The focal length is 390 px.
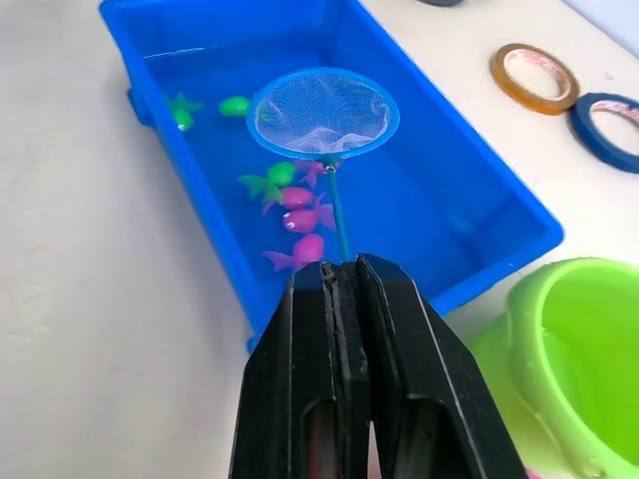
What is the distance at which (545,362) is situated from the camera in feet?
0.543

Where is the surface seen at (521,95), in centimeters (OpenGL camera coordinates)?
(22.2, 15.5, -42.1)

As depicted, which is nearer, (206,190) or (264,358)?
(264,358)

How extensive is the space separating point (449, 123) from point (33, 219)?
289 mm

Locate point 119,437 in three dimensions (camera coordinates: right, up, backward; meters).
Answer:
(-0.110, -0.110, -0.212)

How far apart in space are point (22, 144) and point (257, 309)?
9.45 inches

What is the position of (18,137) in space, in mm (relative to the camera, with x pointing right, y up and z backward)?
(-224, 74, -288)

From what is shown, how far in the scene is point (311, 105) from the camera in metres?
0.204

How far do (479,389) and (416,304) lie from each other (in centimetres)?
1.7

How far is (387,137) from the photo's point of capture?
0.631ft

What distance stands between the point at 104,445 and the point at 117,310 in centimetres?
7.6

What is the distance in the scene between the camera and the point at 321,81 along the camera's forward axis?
8.23 inches

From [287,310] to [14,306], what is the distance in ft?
0.796

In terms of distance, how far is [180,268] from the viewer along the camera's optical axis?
0.259 meters

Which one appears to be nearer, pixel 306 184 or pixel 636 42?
pixel 306 184

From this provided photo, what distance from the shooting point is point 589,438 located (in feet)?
0.495

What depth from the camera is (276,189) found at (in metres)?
0.273

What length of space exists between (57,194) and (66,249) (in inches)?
1.81

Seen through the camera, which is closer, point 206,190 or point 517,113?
point 206,190

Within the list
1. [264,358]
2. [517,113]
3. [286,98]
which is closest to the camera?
[264,358]

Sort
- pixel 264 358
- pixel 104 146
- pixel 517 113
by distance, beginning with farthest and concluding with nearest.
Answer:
pixel 517 113, pixel 104 146, pixel 264 358

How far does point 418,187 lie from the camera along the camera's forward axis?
1.000 feet

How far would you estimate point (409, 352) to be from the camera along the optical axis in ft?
0.200
